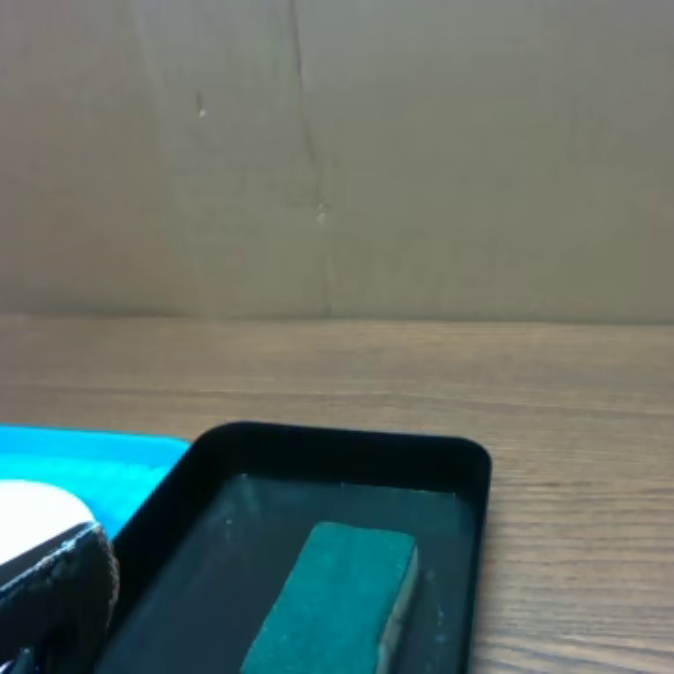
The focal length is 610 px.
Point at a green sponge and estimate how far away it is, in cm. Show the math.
Position in the image: (334, 620)
Opposite edges: (284, 592), (399, 626)
Span in the image = sqrt((399 - 284)^2 + (626 - 592)^2) = 120 px
Real span ≈ 5.6 cm
Distance = focal length * real span / span in the image = 610 * 5.6 / 120 = 28.5 cm
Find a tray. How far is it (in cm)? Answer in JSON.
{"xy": [266, 478], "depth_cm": 40.3}
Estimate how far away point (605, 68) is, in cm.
50.7
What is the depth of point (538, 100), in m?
0.528
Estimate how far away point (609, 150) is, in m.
0.537
